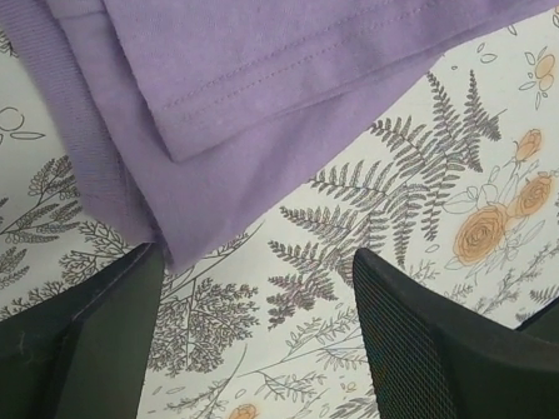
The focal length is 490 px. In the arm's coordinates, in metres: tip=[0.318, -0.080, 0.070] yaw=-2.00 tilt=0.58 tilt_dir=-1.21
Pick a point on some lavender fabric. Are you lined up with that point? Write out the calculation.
Lavender fabric: pixel (244, 29)
Where the gripper would land: (216, 209)
Offset right in the picture ≈ 0.013 m
Offset up in the picture ≈ 0.060 m
Picture right, in the arm's axes = (cos(yaw), sin(yaw)) = (cos(-2.00), sin(-2.00)) = (-0.416, -0.909)
Picture up, in the arm's axes = (-sin(yaw), cos(yaw)) = (0.909, -0.416)
Move = offset right · picture right + offset up · picture up = 0.013 · (-0.416, -0.909) + 0.060 · (0.909, -0.416) = (0.049, -0.037) m
Goal = tip + move = (0.318, -0.080) + (0.049, -0.037) = (0.367, -0.117) m
Distance to move = √(0.049² + (-0.037)²) = 0.061 m
Lined up (within 0.02 m)? 0.061 ≥ 0.02, so no
